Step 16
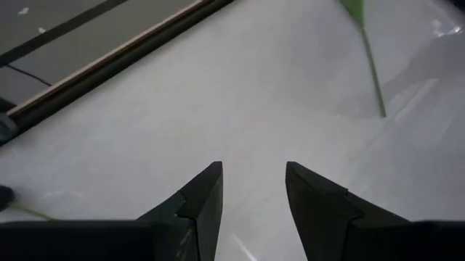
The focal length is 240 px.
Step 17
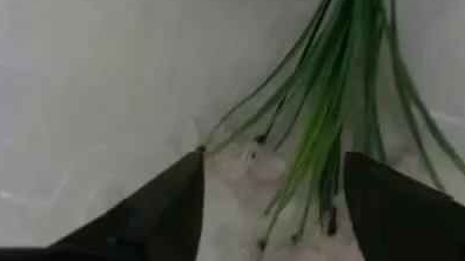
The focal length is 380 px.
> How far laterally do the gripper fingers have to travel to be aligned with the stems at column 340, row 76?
right by 3.8 cm
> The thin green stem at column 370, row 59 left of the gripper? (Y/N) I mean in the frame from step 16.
N
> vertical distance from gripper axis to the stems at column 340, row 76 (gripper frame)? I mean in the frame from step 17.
up by 0.4 cm
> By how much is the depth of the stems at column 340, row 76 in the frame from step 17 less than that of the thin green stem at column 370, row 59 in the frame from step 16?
22.9 cm
